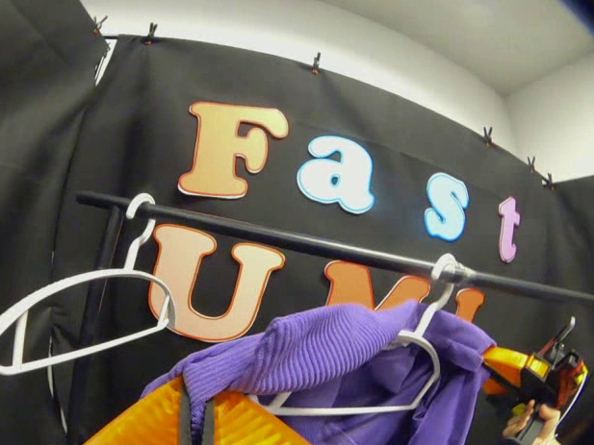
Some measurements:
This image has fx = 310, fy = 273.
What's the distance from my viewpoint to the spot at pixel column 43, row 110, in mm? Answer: About 513 mm
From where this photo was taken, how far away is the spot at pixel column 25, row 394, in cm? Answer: About 42.9 cm
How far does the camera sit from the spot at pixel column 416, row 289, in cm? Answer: About 82.9 cm
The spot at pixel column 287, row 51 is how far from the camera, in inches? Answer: About 36.1 in
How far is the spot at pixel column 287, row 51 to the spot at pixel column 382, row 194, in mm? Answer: About 622 mm
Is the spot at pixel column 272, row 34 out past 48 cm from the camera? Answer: Yes
